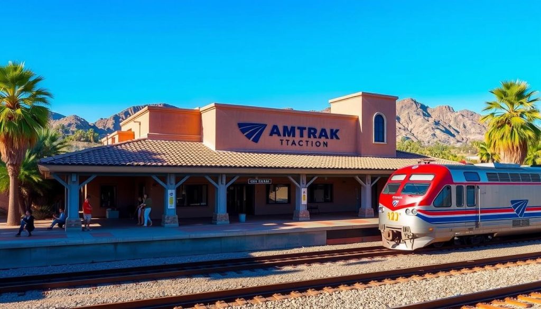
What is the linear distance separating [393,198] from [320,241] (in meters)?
3.73

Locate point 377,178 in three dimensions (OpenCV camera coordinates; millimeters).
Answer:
(5277, 1199, 22109)

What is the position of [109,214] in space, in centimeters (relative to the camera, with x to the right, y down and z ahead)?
(-783, 293, 2181)

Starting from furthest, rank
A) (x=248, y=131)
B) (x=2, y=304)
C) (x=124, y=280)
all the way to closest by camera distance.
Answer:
1. (x=248, y=131)
2. (x=124, y=280)
3. (x=2, y=304)

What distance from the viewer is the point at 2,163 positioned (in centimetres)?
2148

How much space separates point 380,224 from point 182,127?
1189cm

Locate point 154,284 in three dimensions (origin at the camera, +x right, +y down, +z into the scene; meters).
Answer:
(-2.74, 3.07, 10.58)

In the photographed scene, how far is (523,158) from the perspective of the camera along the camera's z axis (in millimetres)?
24391

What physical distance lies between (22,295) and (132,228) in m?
7.55

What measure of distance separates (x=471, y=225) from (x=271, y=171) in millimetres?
7937

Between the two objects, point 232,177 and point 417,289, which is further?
point 232,177

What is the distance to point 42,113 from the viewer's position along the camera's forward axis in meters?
18.0

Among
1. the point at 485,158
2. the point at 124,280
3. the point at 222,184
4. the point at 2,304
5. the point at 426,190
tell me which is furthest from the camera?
the point at 485,158

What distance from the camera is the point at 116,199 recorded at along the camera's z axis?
75.0ft

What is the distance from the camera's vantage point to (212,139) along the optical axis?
71.1ft

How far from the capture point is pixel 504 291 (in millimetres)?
9562

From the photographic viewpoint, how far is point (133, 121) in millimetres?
25547

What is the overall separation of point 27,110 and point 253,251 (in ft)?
34.5

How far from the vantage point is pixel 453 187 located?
574 inches

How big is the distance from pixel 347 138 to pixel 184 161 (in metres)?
10.7

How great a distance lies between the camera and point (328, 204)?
2527 cm

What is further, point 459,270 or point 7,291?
point 459,270

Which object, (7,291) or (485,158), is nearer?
(7,291)
